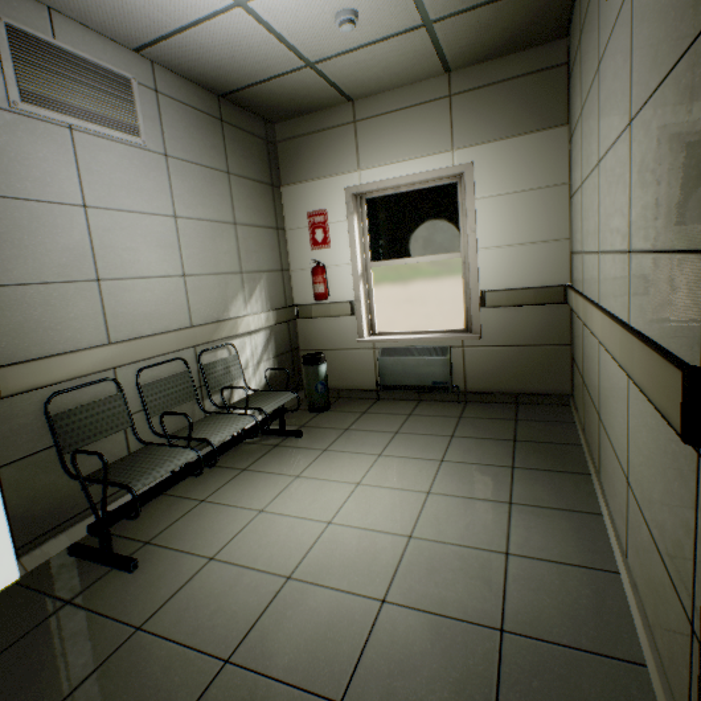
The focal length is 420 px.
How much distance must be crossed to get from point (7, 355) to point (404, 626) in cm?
247

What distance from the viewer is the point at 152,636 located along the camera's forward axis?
1836 millimetres

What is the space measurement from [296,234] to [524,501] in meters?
3.72

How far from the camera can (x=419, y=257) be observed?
472 centimetres

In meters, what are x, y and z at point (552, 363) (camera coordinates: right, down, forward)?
(1.97, 0.12, 4.31)

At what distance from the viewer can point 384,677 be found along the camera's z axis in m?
1.60

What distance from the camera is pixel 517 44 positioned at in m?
3.71

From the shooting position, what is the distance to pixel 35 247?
7.87 ft

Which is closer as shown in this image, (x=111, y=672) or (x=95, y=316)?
(x=111, y=672)

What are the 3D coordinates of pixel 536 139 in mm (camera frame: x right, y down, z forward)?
(1695, -1941, 3976)

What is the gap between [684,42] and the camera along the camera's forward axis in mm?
1100

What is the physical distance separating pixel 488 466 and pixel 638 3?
265 cm

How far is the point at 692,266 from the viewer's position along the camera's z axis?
1.10 meters

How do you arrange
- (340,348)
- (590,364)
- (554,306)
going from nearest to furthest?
1. (590,364)
2. (554,306)
3. (340,348)

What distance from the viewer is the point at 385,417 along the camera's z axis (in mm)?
4413

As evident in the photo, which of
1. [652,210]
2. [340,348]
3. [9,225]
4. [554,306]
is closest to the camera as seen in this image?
[652,210]

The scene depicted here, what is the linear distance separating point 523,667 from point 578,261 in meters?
2.88

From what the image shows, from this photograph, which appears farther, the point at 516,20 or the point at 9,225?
the point at 516,20

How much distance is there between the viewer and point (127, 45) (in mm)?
2957

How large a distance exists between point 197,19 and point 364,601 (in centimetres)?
366

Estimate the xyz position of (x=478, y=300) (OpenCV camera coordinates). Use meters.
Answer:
(1.29, -0.51, 4.42)

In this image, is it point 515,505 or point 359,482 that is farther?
point 359,482

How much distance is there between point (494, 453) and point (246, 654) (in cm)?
231
